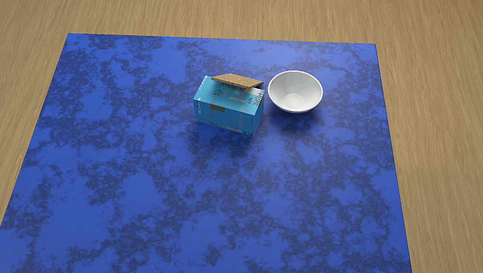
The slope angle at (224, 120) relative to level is 90 deg.
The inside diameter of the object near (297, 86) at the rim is 10 cm.
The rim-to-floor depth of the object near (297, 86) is 3 cm.
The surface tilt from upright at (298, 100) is 90 deg.
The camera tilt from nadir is 37 deg.
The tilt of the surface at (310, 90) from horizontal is 40 deg.
